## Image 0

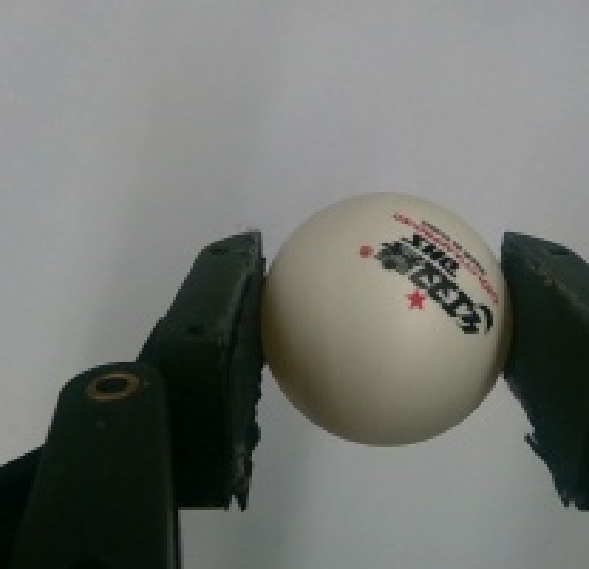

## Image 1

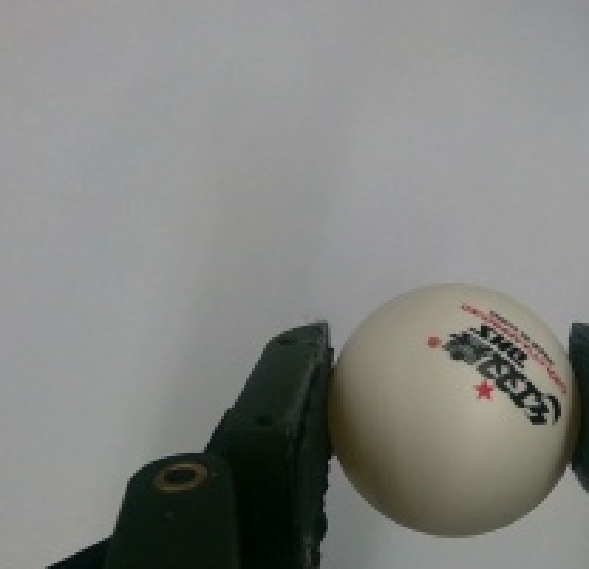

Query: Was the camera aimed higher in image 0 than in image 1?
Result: No
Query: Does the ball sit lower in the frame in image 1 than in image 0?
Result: Yes
